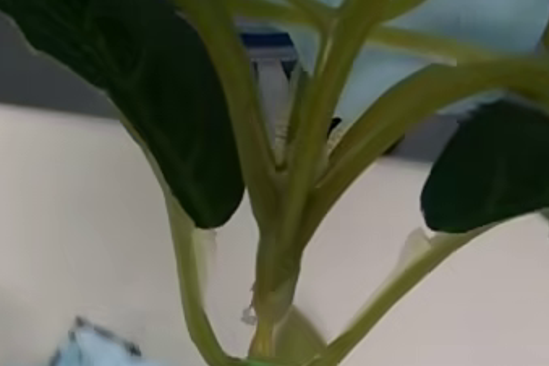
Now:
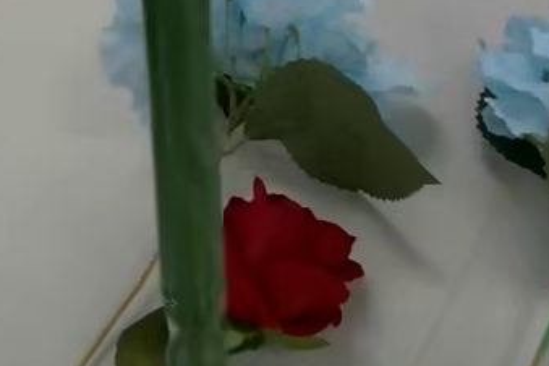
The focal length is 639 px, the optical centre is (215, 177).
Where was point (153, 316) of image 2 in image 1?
out of view
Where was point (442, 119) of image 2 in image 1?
out of view
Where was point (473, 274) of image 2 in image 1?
out of view
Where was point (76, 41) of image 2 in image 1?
out of view
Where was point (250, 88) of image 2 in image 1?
out of view
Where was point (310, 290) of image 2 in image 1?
out of view
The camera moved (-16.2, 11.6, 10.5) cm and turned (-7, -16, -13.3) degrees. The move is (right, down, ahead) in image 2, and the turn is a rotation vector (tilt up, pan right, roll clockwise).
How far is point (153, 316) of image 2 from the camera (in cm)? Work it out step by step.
In image 1: out of view, so can't triangulate
Estimated depth: about 32.8 cm
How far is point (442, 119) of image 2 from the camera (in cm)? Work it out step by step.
In image 1: out of view, so can't triangulate
Estimated depth: about 35.1 cm
